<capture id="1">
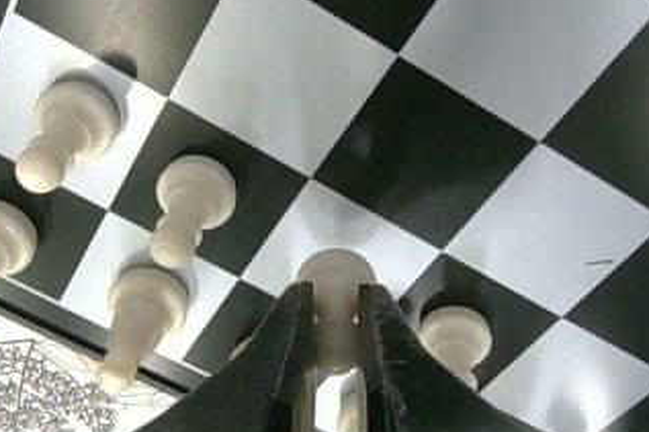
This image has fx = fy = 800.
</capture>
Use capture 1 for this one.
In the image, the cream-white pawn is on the left.
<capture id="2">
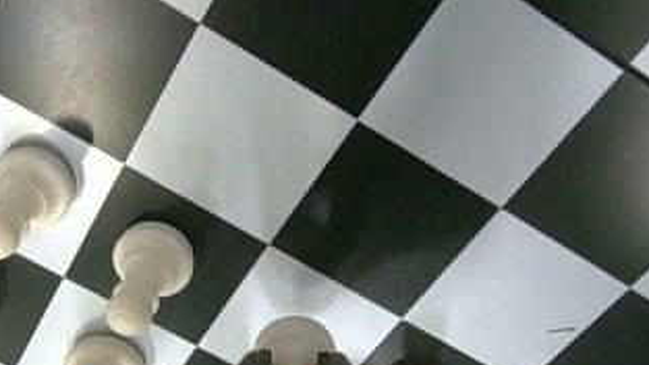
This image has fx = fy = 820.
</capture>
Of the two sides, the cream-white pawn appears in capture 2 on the left.
